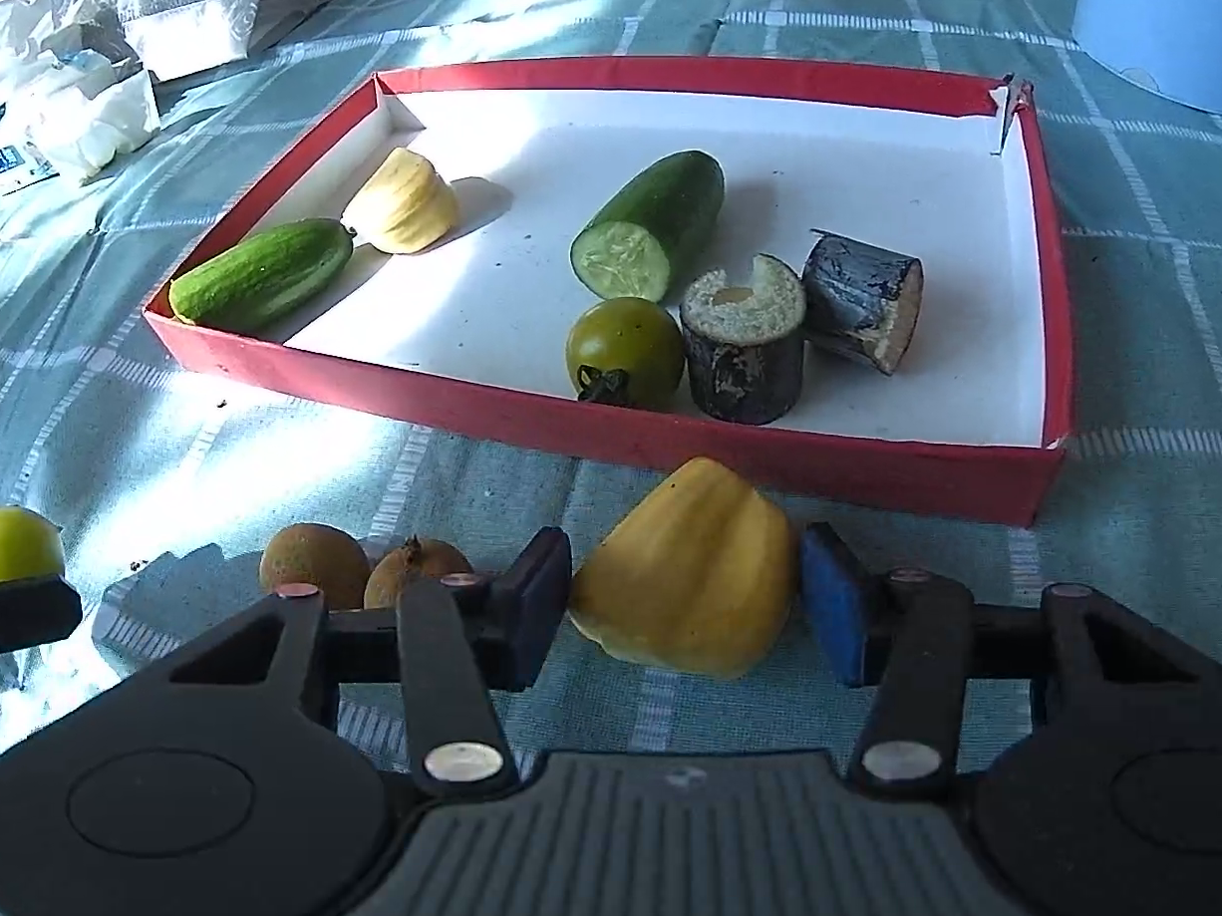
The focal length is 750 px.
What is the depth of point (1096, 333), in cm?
22.9
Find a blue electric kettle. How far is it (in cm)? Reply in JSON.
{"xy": [1197, 4], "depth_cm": 30.8}
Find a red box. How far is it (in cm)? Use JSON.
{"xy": [876, 152], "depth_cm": 29.8}
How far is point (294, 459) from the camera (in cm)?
22.1
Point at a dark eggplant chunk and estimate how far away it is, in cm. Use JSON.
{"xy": [865, 292], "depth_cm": 20.2}
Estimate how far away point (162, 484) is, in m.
0.216
